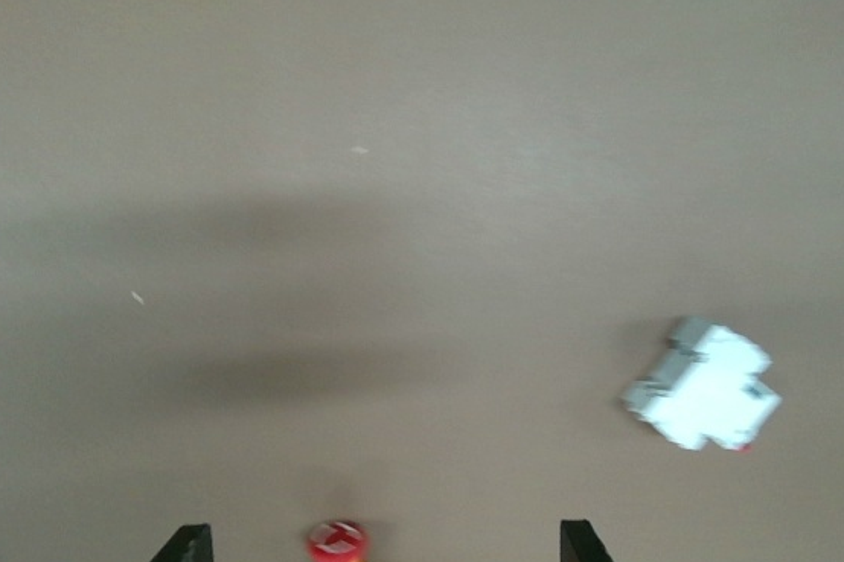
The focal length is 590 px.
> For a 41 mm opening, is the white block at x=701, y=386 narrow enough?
No
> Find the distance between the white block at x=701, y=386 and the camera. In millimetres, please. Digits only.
371
